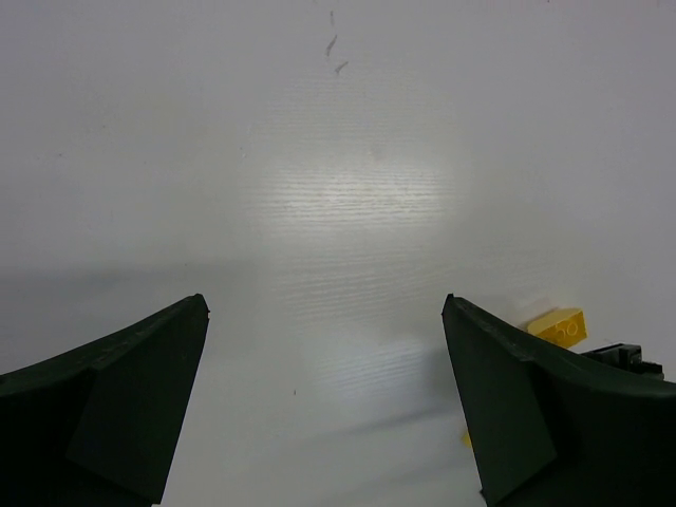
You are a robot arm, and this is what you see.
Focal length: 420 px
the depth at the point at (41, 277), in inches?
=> approx. 10.5 inches
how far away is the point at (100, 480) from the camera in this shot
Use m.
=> approx. 0.085 meters
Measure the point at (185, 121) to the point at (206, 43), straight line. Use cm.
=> approx. 5.6 centimeters
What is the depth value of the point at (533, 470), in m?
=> approx. 0.082 meters
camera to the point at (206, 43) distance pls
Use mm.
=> approx. 285 millimeters
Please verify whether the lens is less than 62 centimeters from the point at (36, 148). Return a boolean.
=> true
